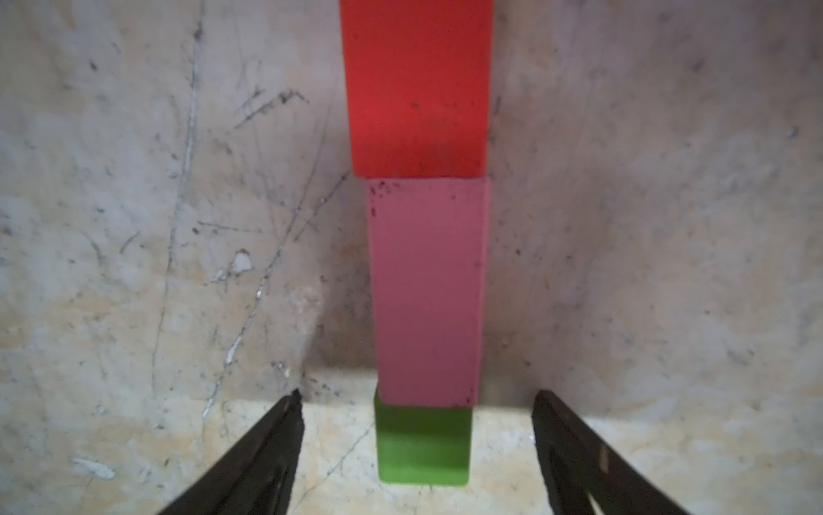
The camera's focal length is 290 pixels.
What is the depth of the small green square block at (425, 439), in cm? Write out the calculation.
Actual size ≈ 2.9 cm
Opposite edges: (376, 437), (470, 442)
Apparent size = √((470 - 376)² + (442 - 437)²) = 94 px
Distance from the camera = focal length × actual size / apparent size = 290 × 2.9 / 94 = 8.9 cm
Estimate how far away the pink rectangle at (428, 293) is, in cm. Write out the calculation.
Actual size ≈ 5.8 cm
Opposite edges: (428, 178), (428, 406)
Apparent size = 406 - 178 = 228 px
Distance from the camera = focal length × actual size / apparent size = 290 × 5.8 / 228 = 7.4 cm
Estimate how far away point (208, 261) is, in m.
0.09
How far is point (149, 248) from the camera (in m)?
0.09
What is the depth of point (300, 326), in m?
0.10
